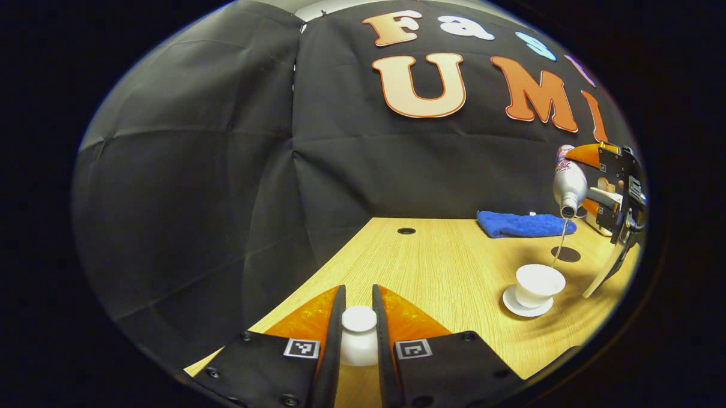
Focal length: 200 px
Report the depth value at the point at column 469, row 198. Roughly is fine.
~58 centimeters
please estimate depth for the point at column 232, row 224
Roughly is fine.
~41 centimeters
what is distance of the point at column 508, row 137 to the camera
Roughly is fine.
~47 centimeters
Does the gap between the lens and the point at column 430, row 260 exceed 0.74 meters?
Nope
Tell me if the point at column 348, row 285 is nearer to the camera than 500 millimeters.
Yep
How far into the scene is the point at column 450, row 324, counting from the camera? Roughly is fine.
~17 centimeters
